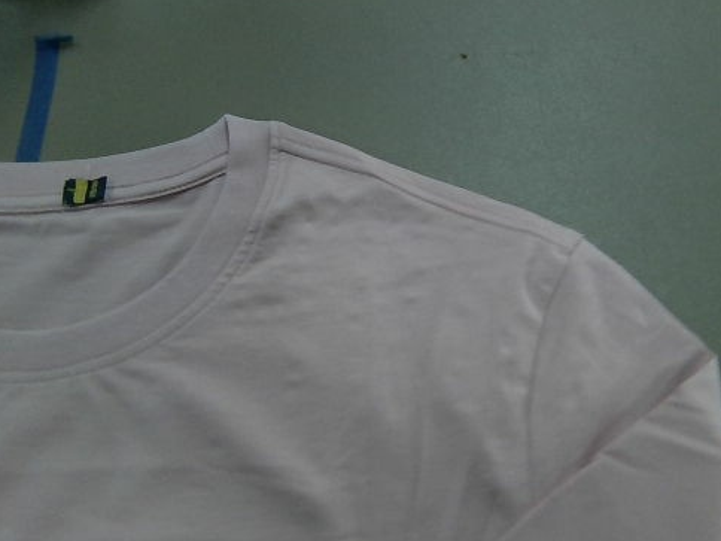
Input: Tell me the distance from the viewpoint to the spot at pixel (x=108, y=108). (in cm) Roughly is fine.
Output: around 31cm
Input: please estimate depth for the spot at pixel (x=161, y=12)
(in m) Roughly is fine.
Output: around 0.33m
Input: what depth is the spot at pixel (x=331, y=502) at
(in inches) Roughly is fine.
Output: around 9in
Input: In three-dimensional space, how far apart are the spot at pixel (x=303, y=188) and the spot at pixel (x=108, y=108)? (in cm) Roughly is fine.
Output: around 10cm
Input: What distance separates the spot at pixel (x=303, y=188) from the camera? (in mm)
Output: around 282mm
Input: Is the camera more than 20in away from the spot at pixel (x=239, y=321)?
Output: nope
